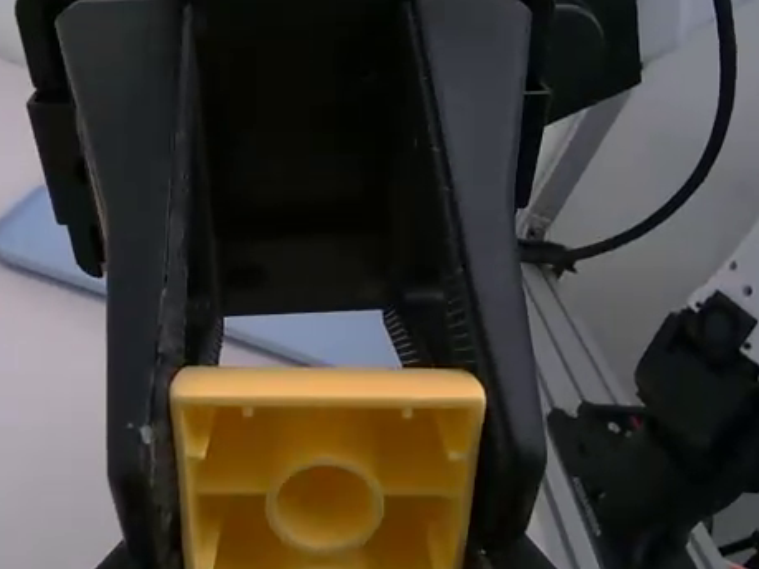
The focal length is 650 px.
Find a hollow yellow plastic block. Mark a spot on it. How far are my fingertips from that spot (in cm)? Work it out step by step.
Where the fingertips would meet: at (326, 505), depth: about 9.5 cm
Hollow yellow plastic block: at (324, 518), depth: about 7.1 cm
Ahead = object depth - fingertip depth = 7.1 - 9.5 = -2.4 cm
Right of the fingertips: about 0.0 cm
Down from the fingertips: about -0.7 cm
Distance = sqrt(ahead^2 + right^2 + down^2) = sqrt((-2.4)^2 + 0.0^2 + (-0.7)^2) = 2.5 cm
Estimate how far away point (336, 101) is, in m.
0.118
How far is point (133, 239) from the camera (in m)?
0.074
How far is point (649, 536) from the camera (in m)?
0.422
